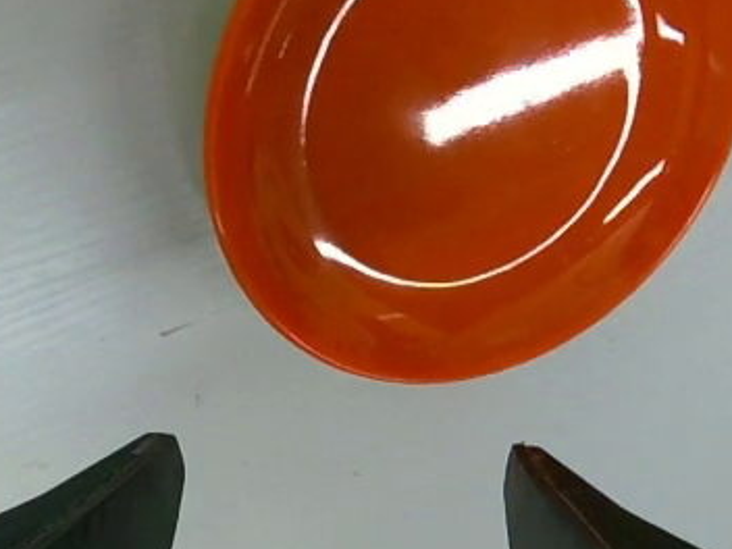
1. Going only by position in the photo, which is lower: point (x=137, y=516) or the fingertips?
point (x=137, y=516)
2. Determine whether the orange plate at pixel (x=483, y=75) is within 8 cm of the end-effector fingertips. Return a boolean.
false
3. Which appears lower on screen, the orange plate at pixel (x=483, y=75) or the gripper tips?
the gripper tips
